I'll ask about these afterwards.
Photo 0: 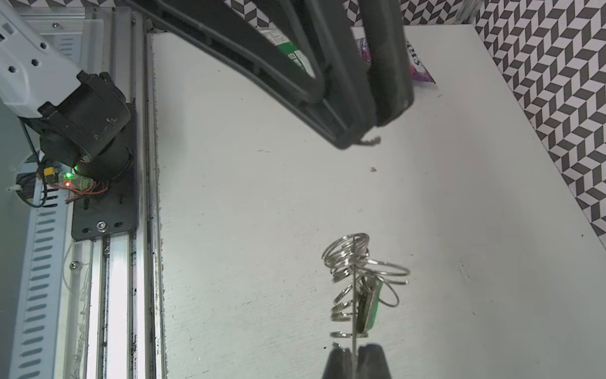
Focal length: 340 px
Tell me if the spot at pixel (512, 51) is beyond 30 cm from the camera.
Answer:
Yep
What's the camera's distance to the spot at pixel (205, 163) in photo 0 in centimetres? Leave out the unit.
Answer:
51.9
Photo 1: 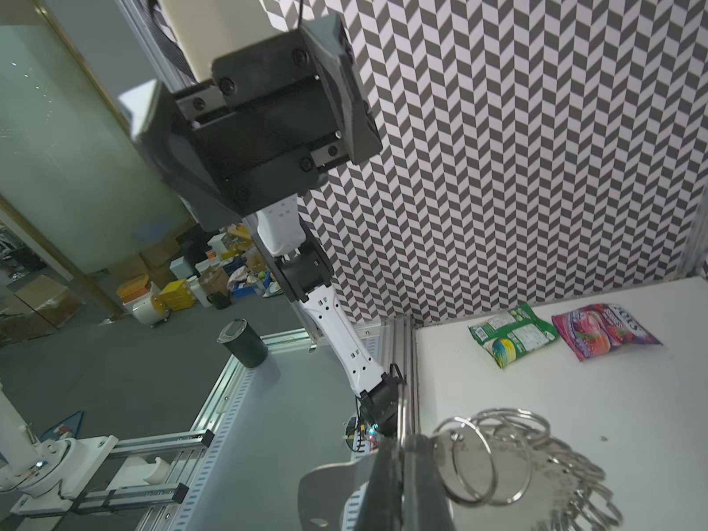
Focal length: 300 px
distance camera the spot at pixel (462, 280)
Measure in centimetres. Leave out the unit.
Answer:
70.6
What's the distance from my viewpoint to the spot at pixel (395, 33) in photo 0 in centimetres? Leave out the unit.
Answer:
8.0
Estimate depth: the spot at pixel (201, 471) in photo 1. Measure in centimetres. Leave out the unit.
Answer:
67.4
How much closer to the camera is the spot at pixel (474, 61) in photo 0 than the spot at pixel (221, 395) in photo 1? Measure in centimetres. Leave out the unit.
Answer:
14.1
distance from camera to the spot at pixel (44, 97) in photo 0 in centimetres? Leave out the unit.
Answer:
35.7
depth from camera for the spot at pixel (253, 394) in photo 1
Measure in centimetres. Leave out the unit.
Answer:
79.7
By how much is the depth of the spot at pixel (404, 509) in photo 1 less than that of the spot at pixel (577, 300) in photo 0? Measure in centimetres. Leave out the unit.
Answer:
42.5
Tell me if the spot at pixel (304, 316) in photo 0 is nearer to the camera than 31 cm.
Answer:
Nope
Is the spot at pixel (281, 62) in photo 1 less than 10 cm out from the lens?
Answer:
Nope
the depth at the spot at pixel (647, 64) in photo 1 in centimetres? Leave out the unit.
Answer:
44.8
